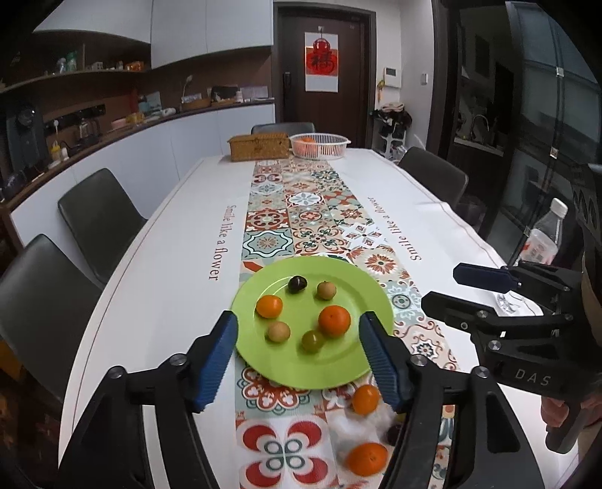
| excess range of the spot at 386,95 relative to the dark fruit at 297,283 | 143.6 cm |
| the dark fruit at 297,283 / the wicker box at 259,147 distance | 76.1 cm |
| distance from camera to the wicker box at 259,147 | 88.8 cm |
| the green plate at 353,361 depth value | 24.6 cm |
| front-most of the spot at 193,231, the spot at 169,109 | The spot at 193,231 |
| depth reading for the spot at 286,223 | 51.0 cm |
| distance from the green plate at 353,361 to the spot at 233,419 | 15.4 cm |
